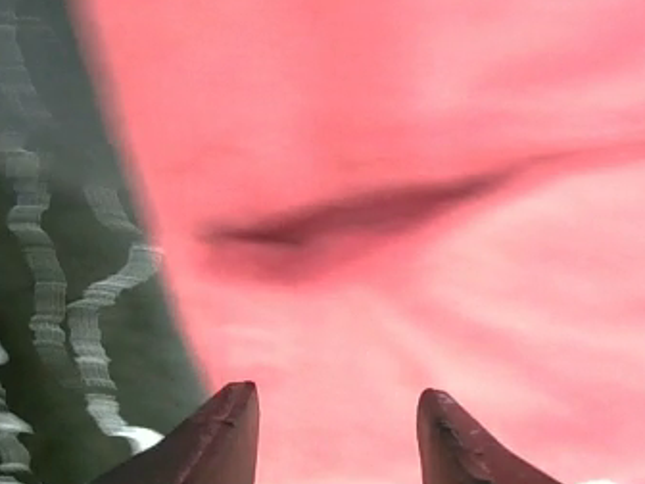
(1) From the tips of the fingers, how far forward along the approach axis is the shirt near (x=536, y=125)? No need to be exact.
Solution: 0.07 m
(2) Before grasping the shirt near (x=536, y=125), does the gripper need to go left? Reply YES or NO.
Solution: NO
